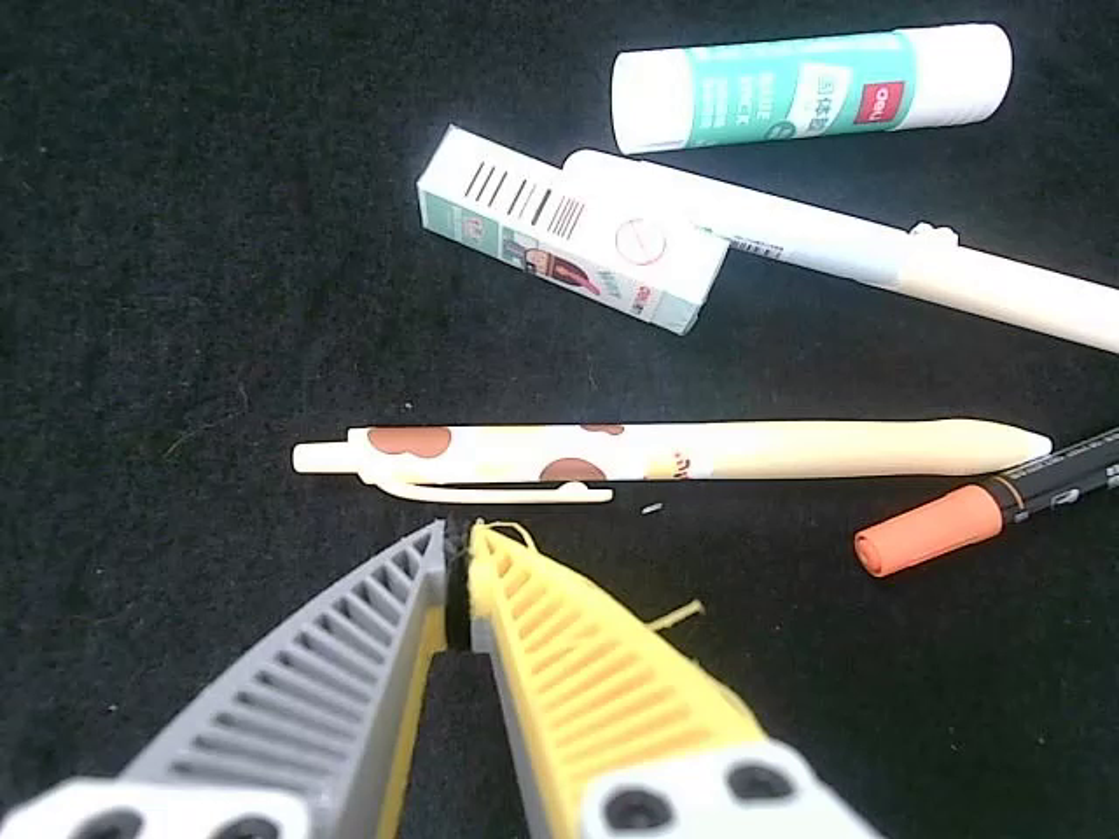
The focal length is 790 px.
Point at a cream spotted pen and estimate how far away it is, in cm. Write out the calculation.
Pixel: (700, 451)
Opposite edges: (294, 467), (1041, 456)
Apparent size = sqrt((1041 - 294)^2 + (467 - 456)^2) = 747 px
Real size: about 15.0 cm
Distance = focal length * real size / apparent size = 790 * 15.0 / 747 = 15.9 cm
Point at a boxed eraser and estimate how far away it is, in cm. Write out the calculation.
Pixel: (569, 229)
Opposite edges: (427, 169), (708, 288)
Apparent size = sqrt((708 - 427)^2 + (288 - 169)^2) = 305 px
Real size: about 6.2 cm
Distance = focal length * real size / apparent size = 790 * 6.2 / 305 = 16.1 cm
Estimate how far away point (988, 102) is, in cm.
17.8
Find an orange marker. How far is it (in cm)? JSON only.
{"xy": [979, 514], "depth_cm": 15.5}
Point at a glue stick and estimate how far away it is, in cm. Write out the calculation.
Pixel: (812, 91)
Opposite edges: (612, 104), (1011, 71)
Apparent size = sqrt((1011 - 612)^2 + (104 - 71)^2) = 400 px
Real size: about 8.8 cm
Distance = focal length * real size / apparent size = 790 * 8.8 / 400 = 17.4 cm
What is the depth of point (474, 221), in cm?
16.5
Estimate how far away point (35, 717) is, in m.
0.146
